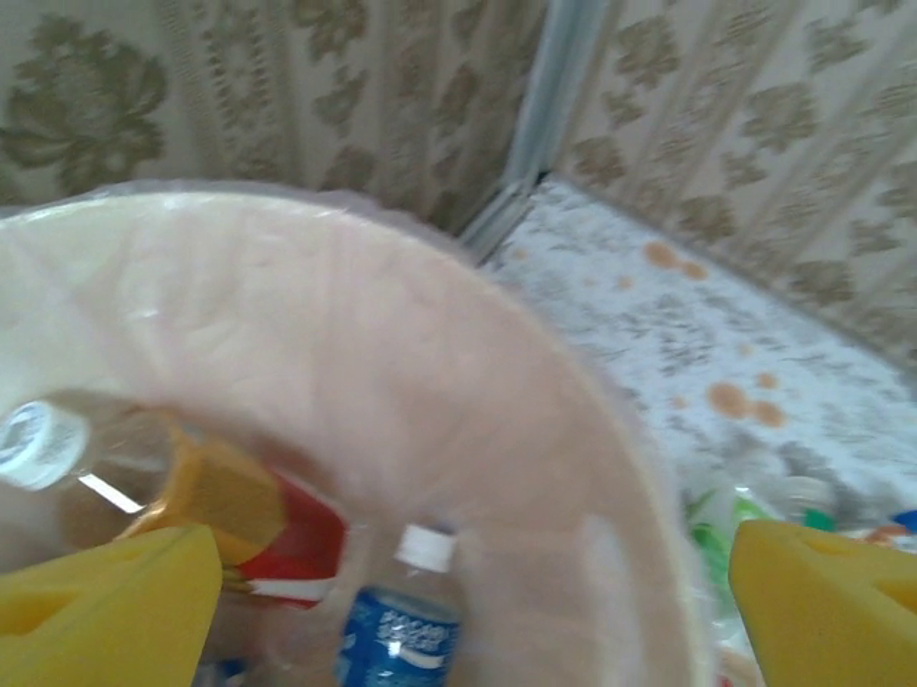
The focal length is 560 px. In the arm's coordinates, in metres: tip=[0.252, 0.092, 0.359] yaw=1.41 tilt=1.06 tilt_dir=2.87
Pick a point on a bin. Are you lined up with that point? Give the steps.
Bin: pixel (284, 315)
Going straight down, the gripper lands at: (388, 664)
Gap right in the picture ≈ -0.060 m
Gap up in the picture ≈ 0.119 m
Picture right, in the arm's axes = (cos(yaw), sin(yaw)) = (cos(1.41), sin(1.41)) = (0.160, 0.987)
Picture up, in the arm's axes = (-sin(yaw), cos(yaw)) = (-0.987, 0.160)
Move = gap right * picture right + gap up * picture up = -0.060 * (0.160, 0.987) + 0.119 * (-0.987, 0.160) = (-0.127, -0.040) m
Target = tip + move = (0.252, 0.092) + (-0.127, -0.040) = (0.125, 0.052) m
Length of the move = sqrt((-0.127)^2 + (-0.040)^2) = 0.133 m
Lined up (within 0.02 m)? 0.133 >= 0.02, so no
